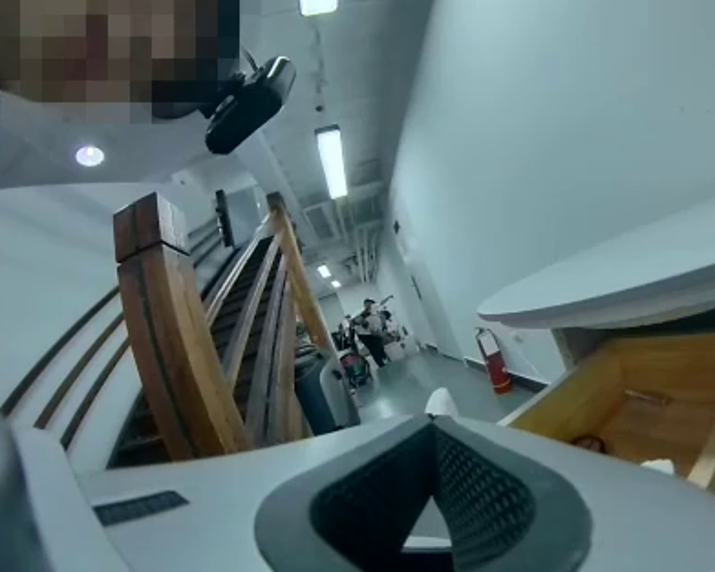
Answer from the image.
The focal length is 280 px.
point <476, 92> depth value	1014 mm.
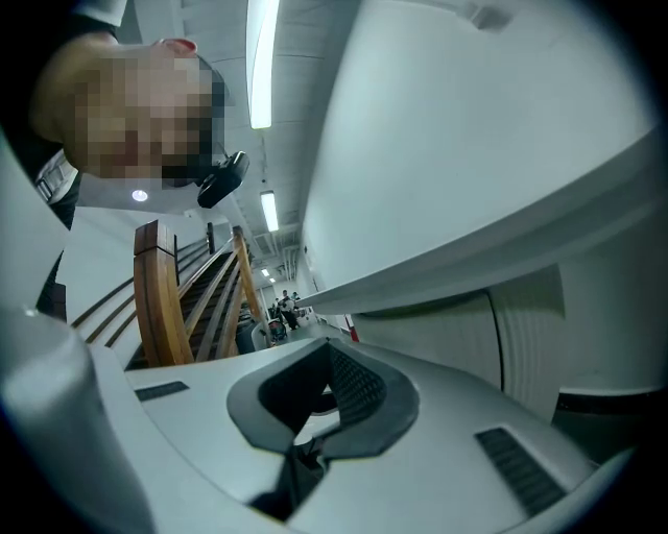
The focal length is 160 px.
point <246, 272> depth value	2467 mm.
